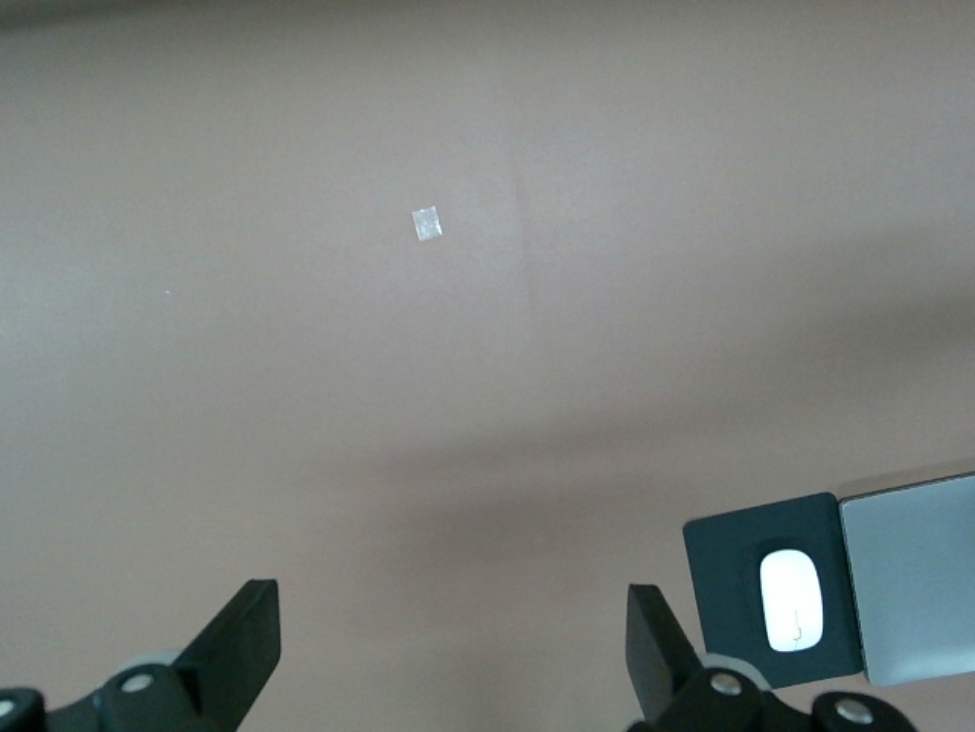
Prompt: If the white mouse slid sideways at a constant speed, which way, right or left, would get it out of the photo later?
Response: Left.

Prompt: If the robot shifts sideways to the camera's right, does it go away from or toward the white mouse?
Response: Toward.

